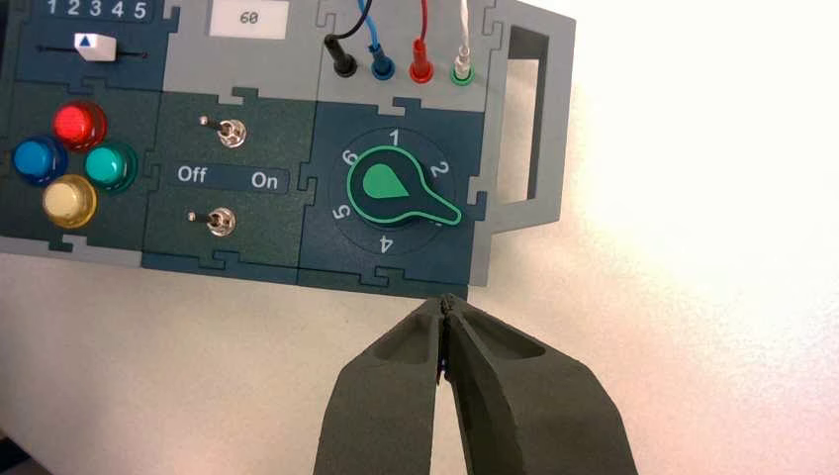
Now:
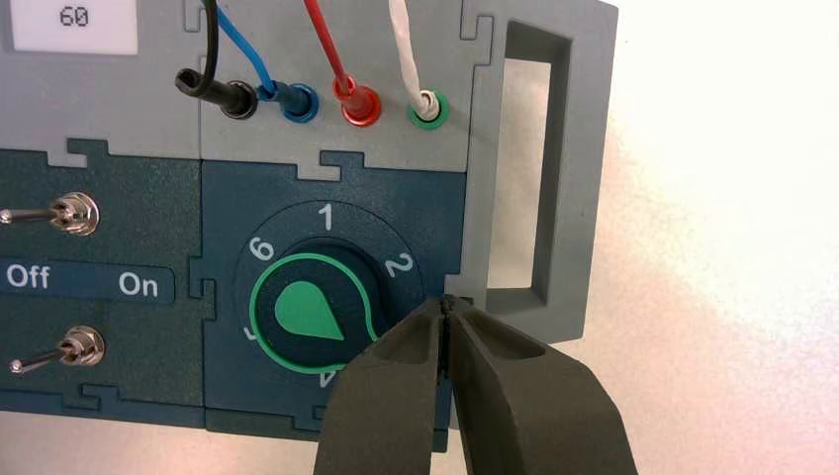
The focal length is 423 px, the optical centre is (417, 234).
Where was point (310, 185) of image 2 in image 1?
[385, 118]
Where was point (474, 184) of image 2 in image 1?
[489, 119]
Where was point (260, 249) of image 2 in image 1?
[349, 158]
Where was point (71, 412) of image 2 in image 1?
[204, 270]
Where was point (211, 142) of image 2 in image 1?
[324, 91]
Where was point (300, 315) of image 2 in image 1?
[379, 185]
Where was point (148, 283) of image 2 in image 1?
[271, 179]
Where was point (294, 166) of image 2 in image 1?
[376, 106]
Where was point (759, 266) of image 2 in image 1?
[698, 222]
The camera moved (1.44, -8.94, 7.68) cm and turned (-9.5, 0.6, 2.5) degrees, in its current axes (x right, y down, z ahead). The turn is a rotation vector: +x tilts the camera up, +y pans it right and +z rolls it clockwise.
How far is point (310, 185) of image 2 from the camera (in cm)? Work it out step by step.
In image 1: (385, 118)
Lens distortion: small
Without the rotation = (385, 118) rotated by (9.5, -0.6, -2.5) degrees = (371, 40)
Parallax in y = 40 - 185 = -145 px
Pixels from centre = 40 - 234 = -194 px
Depth = (focal length * move down - pixels from centre * move ahead) / parallax = (423 * (-8.94) - (-194) * 7.68) / (-145) = (-3781.62 - (-1489.92)) / (-145) = -2291.7 / (-145) = 15.8 cm
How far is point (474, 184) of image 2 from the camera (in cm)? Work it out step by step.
In image 1: (489, 119)
Lens distortion: small
Without the rotation = (489, 119) rotated by (9.5, -0.6, -2.5) degrees = (482, 36)
Parallax in y = 36 - 184 = -148 px
Pixels from centre = 36 - 234 = -198 px
Depth = (focal length * move down - pixels from centre * move ahead) / parallax = (423 * (-8.94) - (-198) * 7.68) / (-148) = (-3781.62 - (-1520.64)) / (-148) = -2260.98 / (-148) = 15.3 cm
